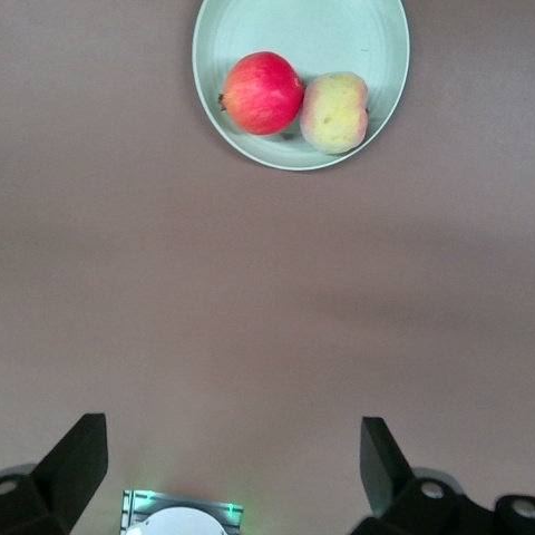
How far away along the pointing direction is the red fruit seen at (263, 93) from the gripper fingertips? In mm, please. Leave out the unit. 278
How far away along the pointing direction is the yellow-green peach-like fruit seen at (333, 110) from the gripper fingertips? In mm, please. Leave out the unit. 280
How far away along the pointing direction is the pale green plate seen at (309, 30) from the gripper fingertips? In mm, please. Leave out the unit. 333
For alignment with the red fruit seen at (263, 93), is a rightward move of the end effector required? yes
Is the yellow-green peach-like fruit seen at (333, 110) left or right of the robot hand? right
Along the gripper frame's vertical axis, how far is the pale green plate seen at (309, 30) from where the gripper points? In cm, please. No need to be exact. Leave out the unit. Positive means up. 28
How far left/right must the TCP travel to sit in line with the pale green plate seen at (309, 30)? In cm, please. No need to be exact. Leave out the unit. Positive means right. 6
